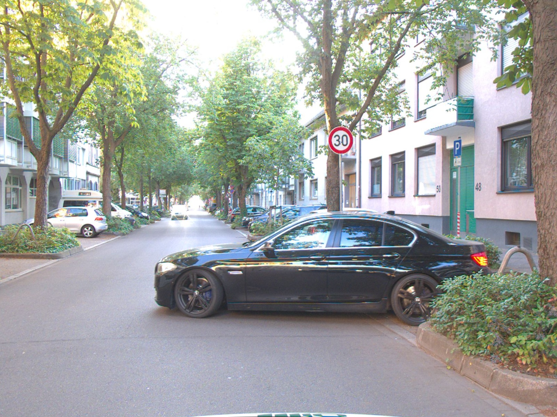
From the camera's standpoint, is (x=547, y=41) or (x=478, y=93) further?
(x=478, y=93)

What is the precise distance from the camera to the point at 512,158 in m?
17.4

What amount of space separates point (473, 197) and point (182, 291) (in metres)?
14.1

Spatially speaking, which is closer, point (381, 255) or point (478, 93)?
point (381, 255)

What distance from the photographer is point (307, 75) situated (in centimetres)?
1417

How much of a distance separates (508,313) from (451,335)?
910 mm

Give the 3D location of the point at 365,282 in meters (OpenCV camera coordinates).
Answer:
(1.16, 0.94, 7.51)

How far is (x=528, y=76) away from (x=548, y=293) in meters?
12.4

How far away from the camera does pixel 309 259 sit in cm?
755

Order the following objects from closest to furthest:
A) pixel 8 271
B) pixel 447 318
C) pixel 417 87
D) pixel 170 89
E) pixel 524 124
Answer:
pixel 447 318 < pixel 8 271 < pixel 524 124 < pixel 417 87 < pixel 170 89

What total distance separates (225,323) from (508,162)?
42.1 feet

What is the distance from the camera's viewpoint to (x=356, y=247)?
757cm

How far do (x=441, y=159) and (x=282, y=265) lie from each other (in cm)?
1521

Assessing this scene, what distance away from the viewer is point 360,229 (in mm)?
7644

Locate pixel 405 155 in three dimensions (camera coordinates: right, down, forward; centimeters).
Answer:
(559, -223, 2472)

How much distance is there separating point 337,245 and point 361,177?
24.2 meters

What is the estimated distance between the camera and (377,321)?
777 centimetres

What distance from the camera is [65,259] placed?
17105 mm

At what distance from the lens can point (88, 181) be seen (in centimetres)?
5515

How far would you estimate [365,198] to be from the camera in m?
31.0

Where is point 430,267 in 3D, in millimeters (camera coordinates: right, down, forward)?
(1972, 722, 7296)

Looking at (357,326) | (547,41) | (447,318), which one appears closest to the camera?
(547,41)

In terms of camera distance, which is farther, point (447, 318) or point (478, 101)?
point (478, 101)
